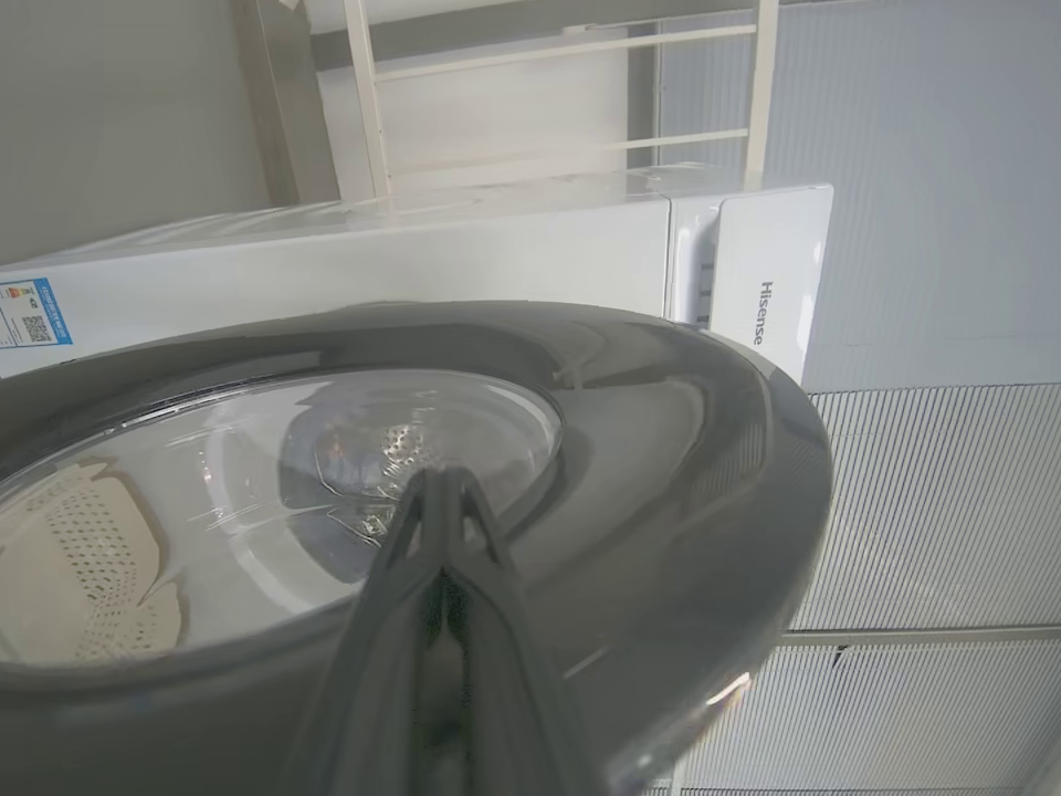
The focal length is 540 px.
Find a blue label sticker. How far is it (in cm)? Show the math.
Location: (18, 313)
Endpoints: (14, 281), (21, 346)
Size in pixels = √((21 - 14)² + (346 - 281)²) = 65 px
Physical size ≈ 6.7 cm
Distance from the camera = focal length × physical size / size in pixels = 540 × 6.7 / 65 = 55.7 cm
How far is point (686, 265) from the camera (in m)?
0.38
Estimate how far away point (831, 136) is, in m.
0.96
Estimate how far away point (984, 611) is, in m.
1.24
